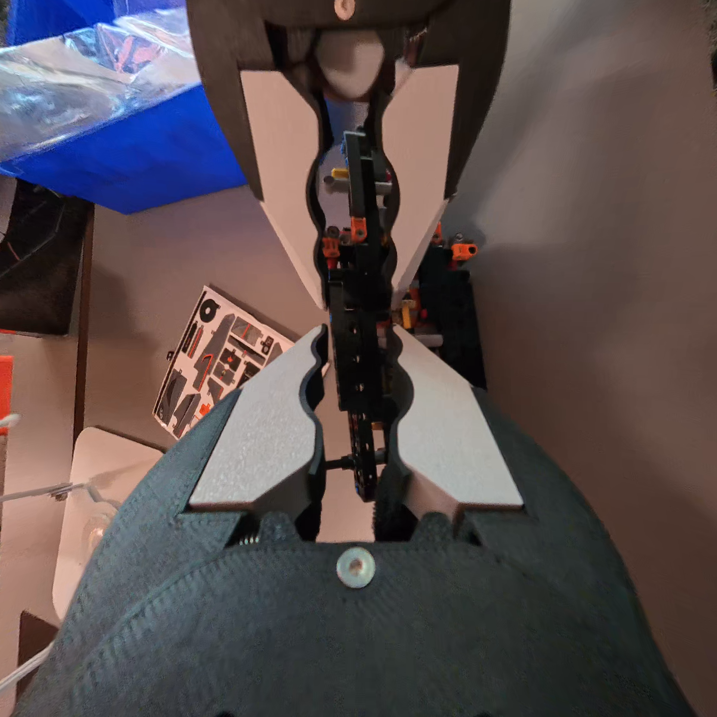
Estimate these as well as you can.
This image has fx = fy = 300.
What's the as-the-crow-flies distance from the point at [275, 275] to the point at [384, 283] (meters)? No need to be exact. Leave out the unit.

0.14

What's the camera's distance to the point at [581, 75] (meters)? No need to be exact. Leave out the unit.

0.19

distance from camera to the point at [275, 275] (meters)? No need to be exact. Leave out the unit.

0.27

